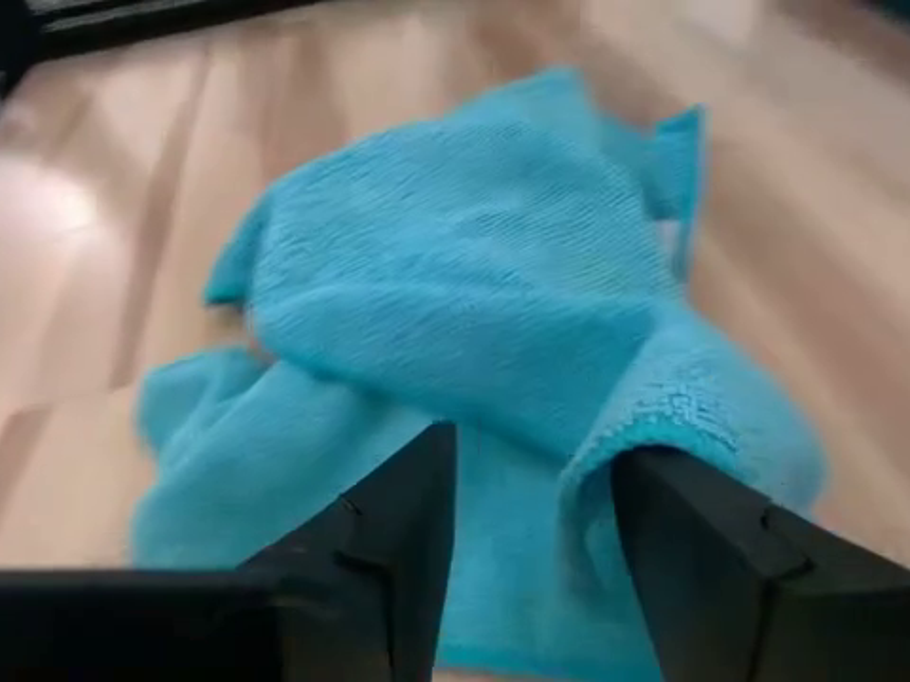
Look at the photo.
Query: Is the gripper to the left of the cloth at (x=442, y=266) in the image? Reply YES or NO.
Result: NO
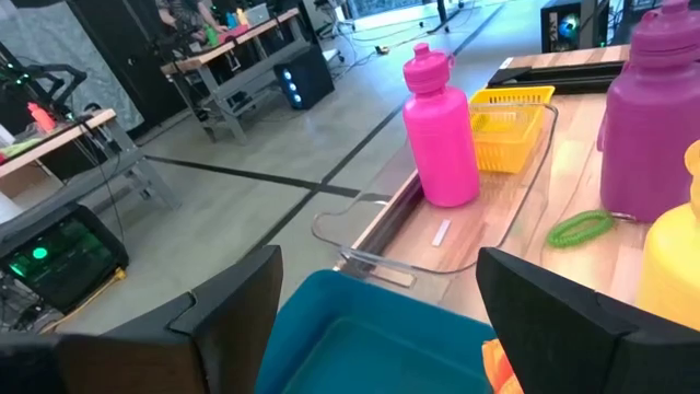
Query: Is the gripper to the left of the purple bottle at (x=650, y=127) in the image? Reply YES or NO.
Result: YES
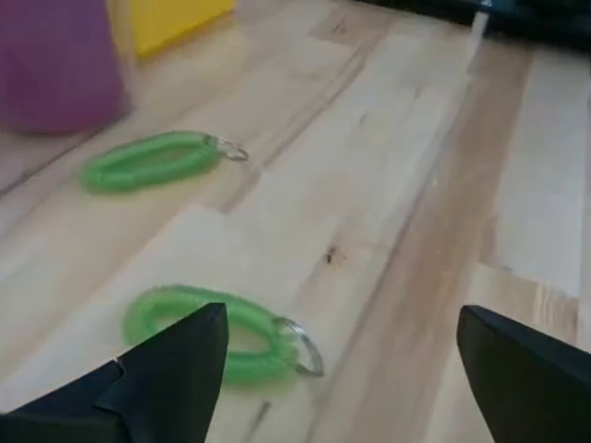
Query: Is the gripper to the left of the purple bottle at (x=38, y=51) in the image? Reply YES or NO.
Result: NO
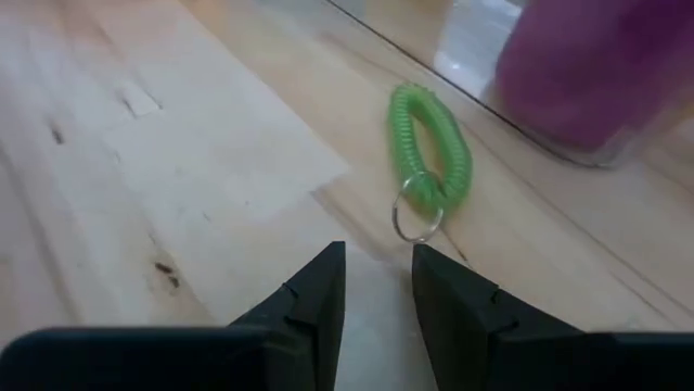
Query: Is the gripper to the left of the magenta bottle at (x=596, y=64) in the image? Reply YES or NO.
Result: YES
